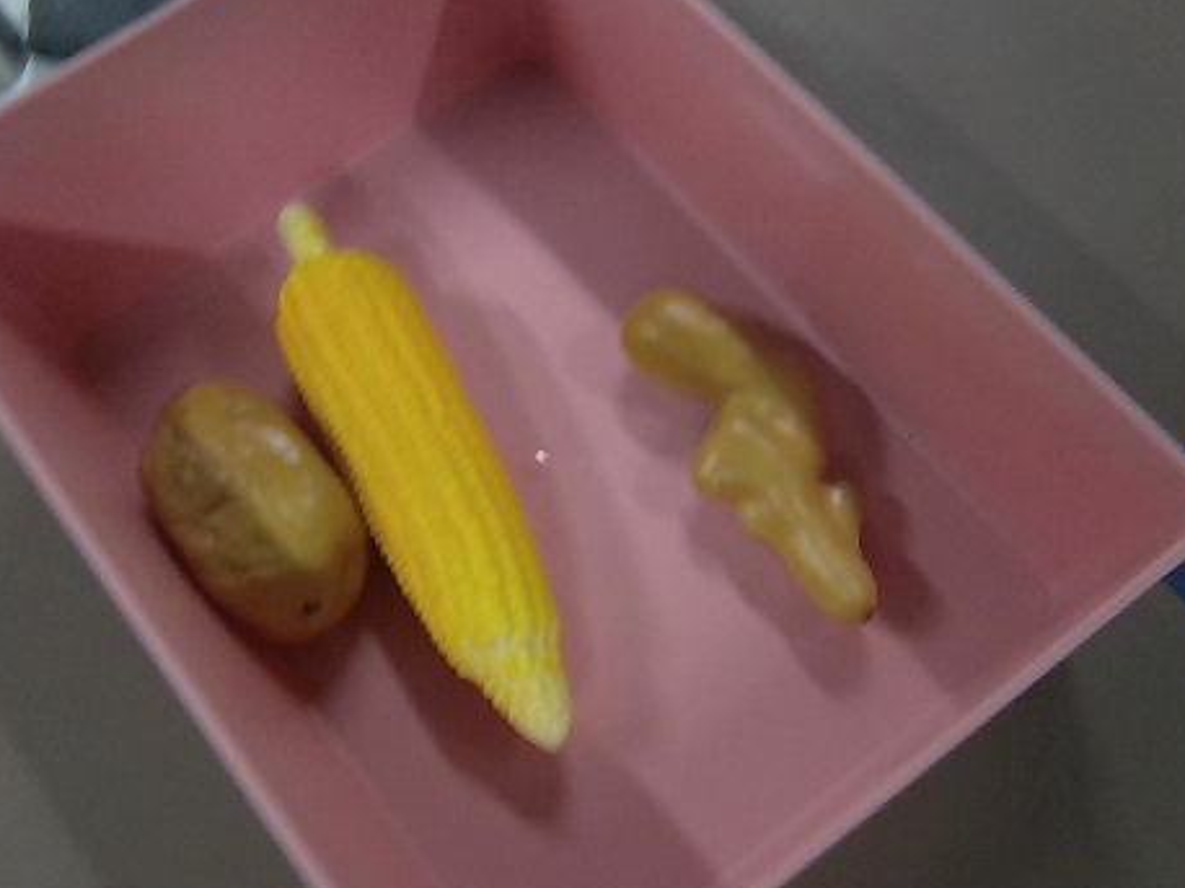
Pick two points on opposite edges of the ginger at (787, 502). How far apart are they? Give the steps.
Actual size ≈ 12.5 cm
Opposite edges: (678, 291), (848, 619)
Size in the image = √((848 - 678)² + (619 - 291)²) = 369 px
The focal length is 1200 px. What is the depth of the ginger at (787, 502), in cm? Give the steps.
Depth = focal length · actual size / size in the image = 1200 · 12.5 / 369 = 40.7 cm
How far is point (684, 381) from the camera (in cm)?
40.9
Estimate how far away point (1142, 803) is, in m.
0.377
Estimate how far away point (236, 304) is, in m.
0.445
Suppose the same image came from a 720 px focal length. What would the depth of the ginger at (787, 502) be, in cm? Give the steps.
Depth = focal length · actual size / size in the image = 720 · 12.5 / 369 = 24.4 cm
